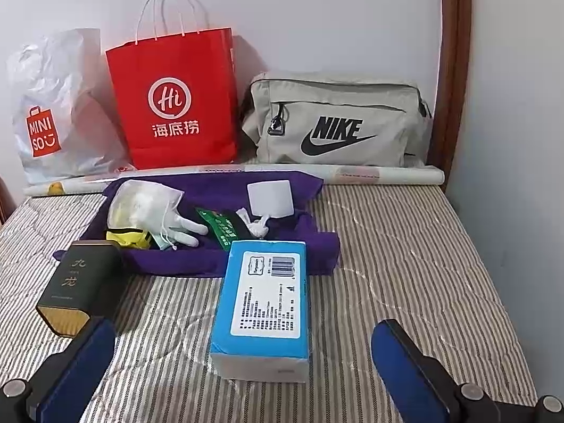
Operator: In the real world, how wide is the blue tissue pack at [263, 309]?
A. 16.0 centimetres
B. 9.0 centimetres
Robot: B. 9.0 centimetres
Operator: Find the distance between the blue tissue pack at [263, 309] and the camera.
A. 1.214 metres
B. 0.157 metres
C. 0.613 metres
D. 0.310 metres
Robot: D. 0.310 metres
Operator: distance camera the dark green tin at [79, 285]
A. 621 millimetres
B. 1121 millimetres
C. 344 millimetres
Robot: C. 344 millimetres
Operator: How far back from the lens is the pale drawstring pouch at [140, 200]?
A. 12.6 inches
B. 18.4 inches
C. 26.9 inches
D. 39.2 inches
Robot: B. 18.4 inches
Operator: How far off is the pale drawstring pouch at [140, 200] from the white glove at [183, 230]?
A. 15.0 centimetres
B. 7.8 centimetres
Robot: B. 7.8 centimetres
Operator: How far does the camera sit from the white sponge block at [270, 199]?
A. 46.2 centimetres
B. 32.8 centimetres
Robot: A. 46.2 centimetres
